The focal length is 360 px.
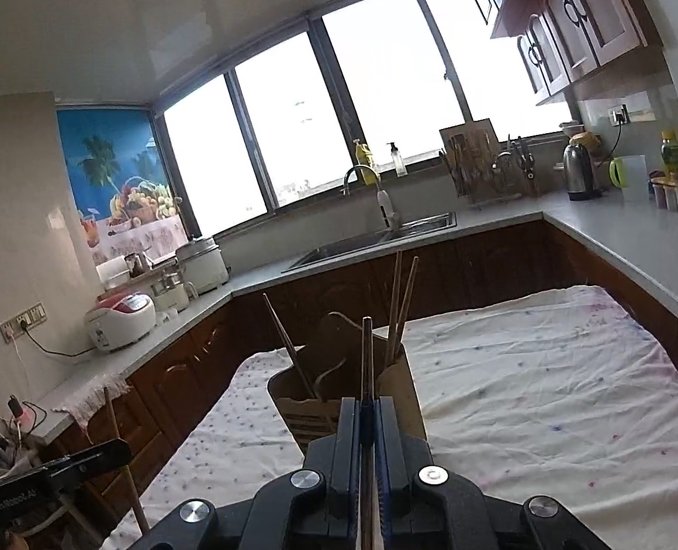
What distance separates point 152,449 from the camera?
103.0 centimetres

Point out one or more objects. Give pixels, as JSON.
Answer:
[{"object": "thin metal chopstick", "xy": [367, 357]}]

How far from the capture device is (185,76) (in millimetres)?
2126

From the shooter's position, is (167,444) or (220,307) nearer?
(167,444)

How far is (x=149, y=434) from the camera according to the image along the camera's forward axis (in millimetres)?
1042

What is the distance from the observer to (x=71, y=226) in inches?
57.09

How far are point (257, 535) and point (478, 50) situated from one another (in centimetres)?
225.6

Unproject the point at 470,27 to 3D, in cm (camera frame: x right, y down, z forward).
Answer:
(72.3, -147.1, 163.0)

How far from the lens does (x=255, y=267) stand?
7.505 feet

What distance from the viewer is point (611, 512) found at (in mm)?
189

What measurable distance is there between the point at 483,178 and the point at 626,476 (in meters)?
1.540

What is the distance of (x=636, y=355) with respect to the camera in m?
0.359

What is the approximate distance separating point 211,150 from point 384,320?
1.728 meters

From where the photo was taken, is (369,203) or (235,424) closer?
(235,424)

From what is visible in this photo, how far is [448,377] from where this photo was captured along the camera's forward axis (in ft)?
1.673

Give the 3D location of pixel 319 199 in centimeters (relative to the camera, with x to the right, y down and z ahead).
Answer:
(-11.6, -44.2, 207.1)

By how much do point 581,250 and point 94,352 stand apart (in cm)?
197.3

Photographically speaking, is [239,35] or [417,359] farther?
[239,35]
